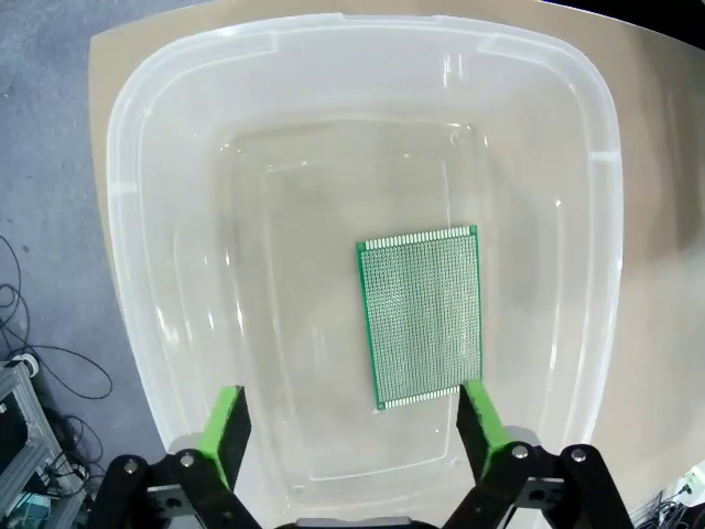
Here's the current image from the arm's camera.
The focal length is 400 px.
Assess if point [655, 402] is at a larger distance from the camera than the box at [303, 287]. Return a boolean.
True
